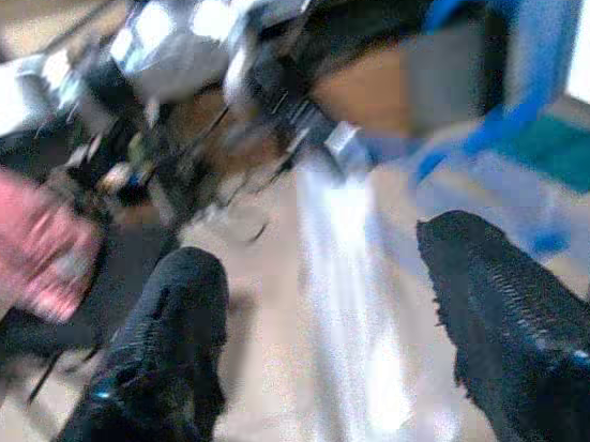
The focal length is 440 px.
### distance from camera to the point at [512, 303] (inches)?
2.6 in

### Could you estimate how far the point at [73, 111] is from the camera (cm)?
34.8 cm

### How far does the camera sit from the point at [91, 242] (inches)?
40.6 in

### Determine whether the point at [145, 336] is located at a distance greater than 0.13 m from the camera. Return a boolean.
false

